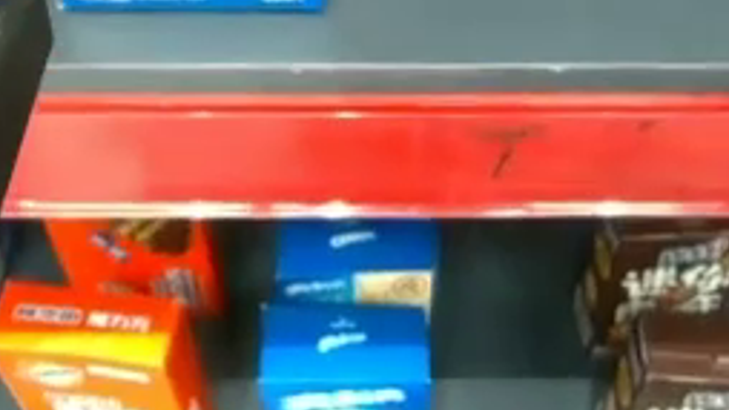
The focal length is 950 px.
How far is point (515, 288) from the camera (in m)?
0.71
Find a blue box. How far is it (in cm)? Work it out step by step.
Location: (342, 382)
Edges: (262, 391), (429, 391)
Size in pixels = 429 - 262 = 167 px
True size ~ 9.7 cm
Depth = focal length * true size / size in pixels = 950 * 9.7 / 167 = 55.2 cm
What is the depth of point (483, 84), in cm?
29.6
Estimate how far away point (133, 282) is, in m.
0.67
